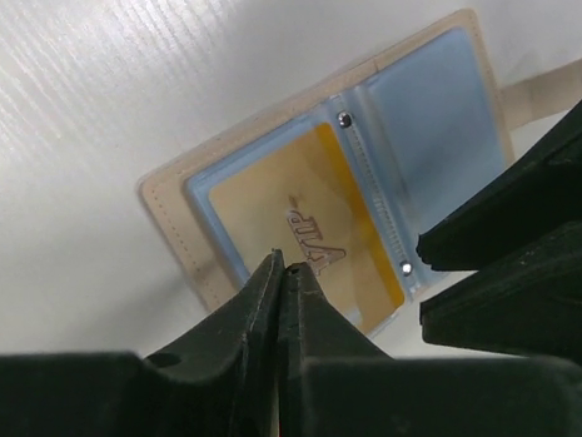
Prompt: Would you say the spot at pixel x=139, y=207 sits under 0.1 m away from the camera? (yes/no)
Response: No.

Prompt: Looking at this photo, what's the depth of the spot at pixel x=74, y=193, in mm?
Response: Roughly 154 mm.

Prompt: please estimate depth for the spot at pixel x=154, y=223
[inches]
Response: 6.5 in or so.

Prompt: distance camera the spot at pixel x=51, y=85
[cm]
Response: The camera is 14.7 cm from the spot at pixel x=51, y=85.

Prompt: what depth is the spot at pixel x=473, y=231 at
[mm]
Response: About 150 mm.

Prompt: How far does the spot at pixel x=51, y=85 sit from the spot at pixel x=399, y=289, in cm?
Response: 15.2 cm

